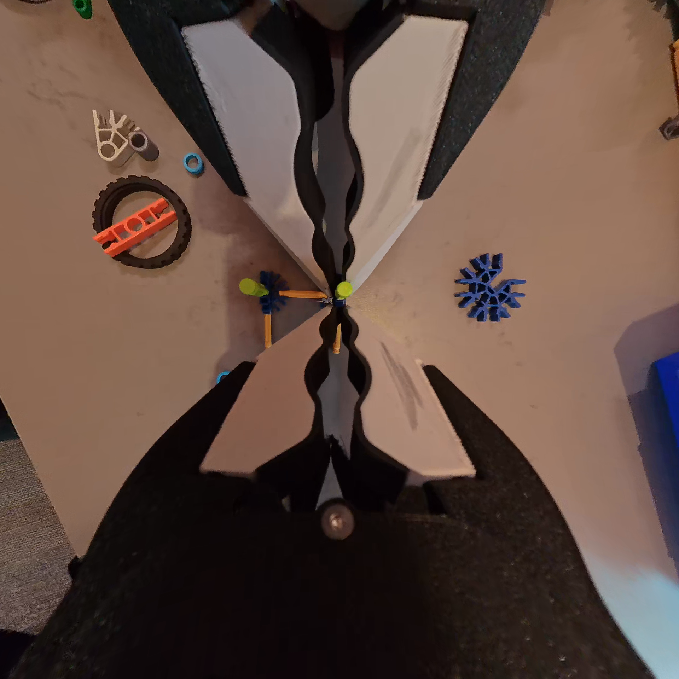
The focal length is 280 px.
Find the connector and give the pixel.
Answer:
(340, 302)

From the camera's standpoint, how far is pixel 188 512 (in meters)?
0.06

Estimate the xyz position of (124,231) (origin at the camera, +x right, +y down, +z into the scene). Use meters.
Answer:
(-0.108, -0.054, 0.143)

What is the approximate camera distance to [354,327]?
115 millimetres

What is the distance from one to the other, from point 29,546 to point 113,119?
4.450 feet

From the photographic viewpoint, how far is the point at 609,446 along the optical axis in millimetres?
175

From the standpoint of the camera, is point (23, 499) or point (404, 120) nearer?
point (404, 120)

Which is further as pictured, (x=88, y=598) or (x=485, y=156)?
(x=485, y=156)

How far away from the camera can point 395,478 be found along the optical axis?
0.07 metres

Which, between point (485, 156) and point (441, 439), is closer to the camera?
point (441, 439)

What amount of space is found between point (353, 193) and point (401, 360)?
0.196ft

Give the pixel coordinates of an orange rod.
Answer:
[337, 340]

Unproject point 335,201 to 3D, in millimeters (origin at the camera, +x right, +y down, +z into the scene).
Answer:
(-2, -75, 153)

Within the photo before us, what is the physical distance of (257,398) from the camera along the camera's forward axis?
82 millimetres

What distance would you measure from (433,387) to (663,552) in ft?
0.78

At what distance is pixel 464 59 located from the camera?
0.06 meters

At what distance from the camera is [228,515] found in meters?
0.05

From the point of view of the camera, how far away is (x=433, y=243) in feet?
0.52

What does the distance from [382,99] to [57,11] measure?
188mm
